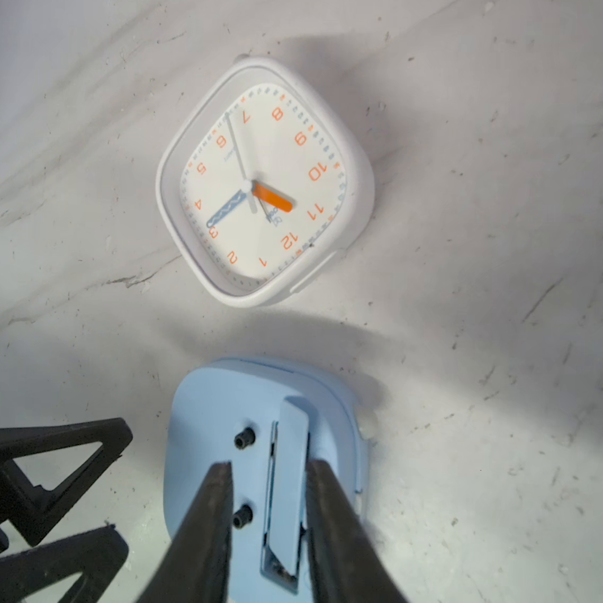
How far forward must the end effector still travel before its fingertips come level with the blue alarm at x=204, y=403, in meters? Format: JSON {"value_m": 0.060}
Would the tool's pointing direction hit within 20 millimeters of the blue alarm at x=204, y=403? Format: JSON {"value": false}
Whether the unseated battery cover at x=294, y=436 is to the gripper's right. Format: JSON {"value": true}
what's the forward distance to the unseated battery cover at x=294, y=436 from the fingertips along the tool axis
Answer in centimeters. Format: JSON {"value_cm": 3.7}
